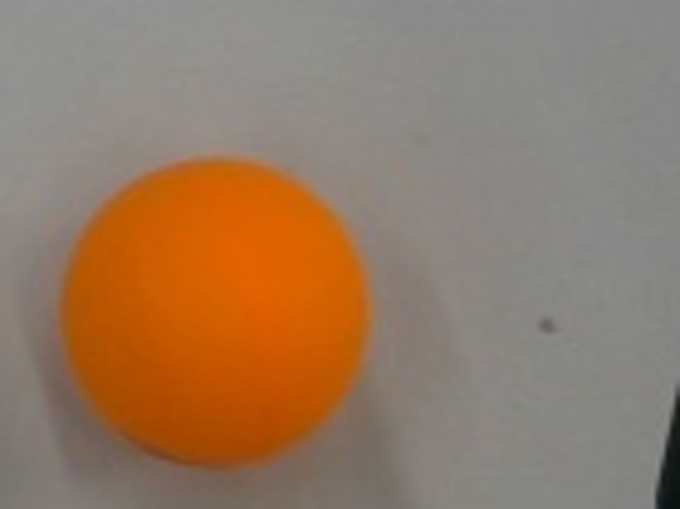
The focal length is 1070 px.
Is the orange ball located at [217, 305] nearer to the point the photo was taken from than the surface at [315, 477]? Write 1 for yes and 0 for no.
1
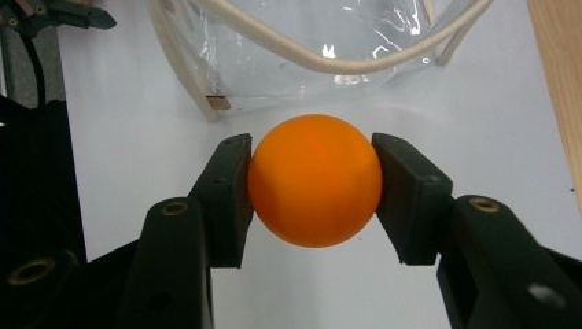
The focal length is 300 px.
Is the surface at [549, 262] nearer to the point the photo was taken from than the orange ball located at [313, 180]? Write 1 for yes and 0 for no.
1
